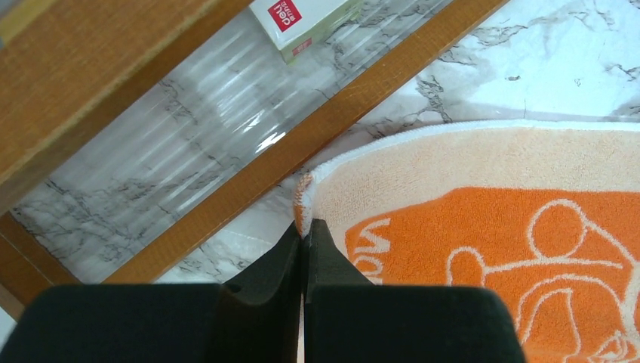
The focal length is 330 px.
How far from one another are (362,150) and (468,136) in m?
0.073

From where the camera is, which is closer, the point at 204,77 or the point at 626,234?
the point at 204,77

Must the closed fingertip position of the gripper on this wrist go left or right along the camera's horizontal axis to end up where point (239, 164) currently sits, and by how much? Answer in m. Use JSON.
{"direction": "left", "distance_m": 0.049}

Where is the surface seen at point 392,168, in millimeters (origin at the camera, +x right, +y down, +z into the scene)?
(44, -11, 205)

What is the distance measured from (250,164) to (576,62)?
9.12 inches

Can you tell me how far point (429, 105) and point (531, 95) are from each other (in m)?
0.072

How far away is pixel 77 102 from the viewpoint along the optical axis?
61 mm

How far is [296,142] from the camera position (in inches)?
7.90

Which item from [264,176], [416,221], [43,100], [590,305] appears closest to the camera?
[43,100]

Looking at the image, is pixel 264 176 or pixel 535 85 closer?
pixel 264 176

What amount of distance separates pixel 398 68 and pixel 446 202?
0.094 m

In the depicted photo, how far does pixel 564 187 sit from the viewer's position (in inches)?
9.01

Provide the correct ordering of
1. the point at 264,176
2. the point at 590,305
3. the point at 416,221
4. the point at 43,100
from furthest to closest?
the point at 590,305 → the point at 416,221 → the point at 264,176 → the point at 43,100

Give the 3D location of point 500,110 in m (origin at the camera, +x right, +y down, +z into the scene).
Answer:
(0.123, -0.052, 0.225)

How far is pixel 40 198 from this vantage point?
8.64 inches

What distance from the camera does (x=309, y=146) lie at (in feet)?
0.657

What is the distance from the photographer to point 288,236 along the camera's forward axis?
119 mm

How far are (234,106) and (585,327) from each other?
12.09 inches

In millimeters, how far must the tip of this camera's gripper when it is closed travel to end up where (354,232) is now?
70

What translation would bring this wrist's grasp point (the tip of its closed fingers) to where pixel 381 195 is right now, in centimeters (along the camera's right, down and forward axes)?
(4.5, -1.2, 6.0)

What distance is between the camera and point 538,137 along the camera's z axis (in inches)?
8.58

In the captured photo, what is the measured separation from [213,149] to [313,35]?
0.099 metres

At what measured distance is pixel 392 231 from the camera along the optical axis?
220 mm

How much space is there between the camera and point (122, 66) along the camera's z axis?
0.060 metres

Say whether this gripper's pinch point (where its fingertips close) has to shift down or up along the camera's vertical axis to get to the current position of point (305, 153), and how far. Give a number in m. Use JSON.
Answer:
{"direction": "up", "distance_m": 0.038}

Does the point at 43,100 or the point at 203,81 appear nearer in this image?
the point at 43,100

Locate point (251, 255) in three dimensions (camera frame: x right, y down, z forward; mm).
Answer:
(-51, 50, 233)
